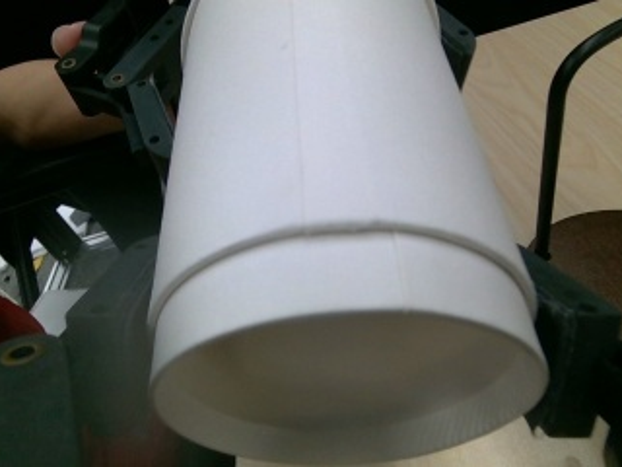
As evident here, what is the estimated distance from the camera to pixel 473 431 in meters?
0.08

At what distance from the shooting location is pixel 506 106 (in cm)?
36.7

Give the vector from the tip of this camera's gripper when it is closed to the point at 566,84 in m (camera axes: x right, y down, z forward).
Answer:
(0.098, -0.065, 0.059)

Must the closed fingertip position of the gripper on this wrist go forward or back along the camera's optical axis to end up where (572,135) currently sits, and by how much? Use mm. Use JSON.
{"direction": "forward", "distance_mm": 210}

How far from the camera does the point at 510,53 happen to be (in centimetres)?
42.4

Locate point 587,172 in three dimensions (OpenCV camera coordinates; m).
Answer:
(0.185, -0.041, 0.294)

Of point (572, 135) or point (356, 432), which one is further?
point (572, 135)

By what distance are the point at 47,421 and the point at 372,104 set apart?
6.0 cm

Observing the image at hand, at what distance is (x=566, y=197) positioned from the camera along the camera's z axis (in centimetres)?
28.3

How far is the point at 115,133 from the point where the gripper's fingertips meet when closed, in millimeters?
325

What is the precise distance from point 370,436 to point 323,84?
6.8 cm

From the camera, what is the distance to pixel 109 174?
39.3 centimetres

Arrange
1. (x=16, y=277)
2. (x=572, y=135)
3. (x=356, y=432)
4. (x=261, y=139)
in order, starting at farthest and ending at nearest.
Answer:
1. (x=16, y=277)
2. (x=572, y=135)
3. (x=356, y=432)
4. (x=261, y=139)

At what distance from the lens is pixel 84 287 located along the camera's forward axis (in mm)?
1318

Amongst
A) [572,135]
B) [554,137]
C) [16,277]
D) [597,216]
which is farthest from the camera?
[16,277]

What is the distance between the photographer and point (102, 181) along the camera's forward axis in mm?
400

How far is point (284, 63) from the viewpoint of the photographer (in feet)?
0.22

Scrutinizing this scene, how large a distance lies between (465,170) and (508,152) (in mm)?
291

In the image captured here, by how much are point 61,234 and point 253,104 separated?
1.59 meters

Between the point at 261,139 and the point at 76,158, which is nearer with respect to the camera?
the point at 261,139

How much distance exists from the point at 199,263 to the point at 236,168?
15mm

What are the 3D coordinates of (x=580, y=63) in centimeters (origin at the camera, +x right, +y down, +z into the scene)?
(10.3, -6.5, 16.8)

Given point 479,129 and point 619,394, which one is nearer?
point 619,394

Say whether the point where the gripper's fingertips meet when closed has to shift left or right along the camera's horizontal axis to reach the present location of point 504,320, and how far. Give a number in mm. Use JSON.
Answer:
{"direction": "right", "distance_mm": 24}

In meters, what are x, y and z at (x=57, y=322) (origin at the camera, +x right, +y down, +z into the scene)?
(-0.632, 0.221, 1.011)

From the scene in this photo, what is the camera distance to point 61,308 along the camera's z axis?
3.417 ft
